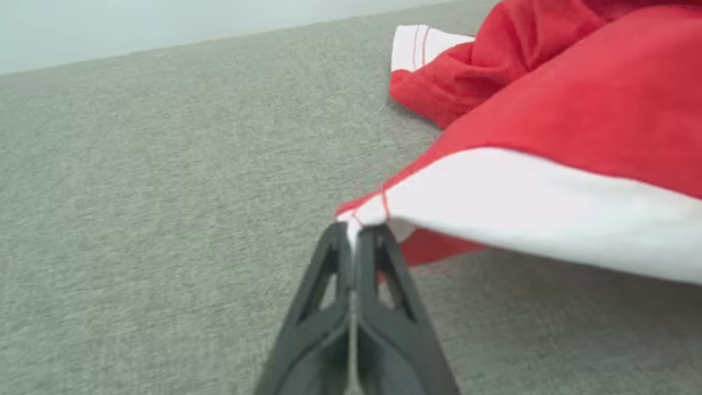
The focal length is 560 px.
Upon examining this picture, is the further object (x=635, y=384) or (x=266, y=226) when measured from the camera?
(x=266, y=226)

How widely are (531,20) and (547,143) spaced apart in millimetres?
125

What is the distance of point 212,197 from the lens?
0.717 ft

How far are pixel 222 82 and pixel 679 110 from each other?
0.229 m

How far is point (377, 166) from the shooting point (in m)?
0.223

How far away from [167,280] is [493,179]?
0.125 m

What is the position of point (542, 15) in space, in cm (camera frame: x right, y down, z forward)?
(7.4, -7.1, 21.3)

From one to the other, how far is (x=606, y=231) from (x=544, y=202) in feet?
0.049

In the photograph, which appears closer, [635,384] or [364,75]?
[635,384]

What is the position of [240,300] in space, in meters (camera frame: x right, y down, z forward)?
(-0.036, 0.033, 0.180)

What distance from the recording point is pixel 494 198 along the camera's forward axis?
10.7 cm

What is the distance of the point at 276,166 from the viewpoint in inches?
9.04

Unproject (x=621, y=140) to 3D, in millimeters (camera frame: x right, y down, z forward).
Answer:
(58, -12, 120)

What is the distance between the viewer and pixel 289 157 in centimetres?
23.4

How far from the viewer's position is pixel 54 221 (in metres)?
0.218

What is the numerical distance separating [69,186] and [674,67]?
0.226 meters

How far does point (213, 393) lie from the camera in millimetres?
158

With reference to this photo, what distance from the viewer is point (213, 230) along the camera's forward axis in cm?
20.4

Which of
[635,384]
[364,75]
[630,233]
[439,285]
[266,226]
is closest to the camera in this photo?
[630,233]

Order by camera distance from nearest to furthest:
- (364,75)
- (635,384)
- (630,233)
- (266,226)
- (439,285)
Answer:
(630,233) → (635,384) → (439,285) → (266,226) → (364,75)

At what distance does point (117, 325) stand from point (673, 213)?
6.29 inches

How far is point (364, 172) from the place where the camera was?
0.221m

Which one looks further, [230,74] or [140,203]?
[230,74]
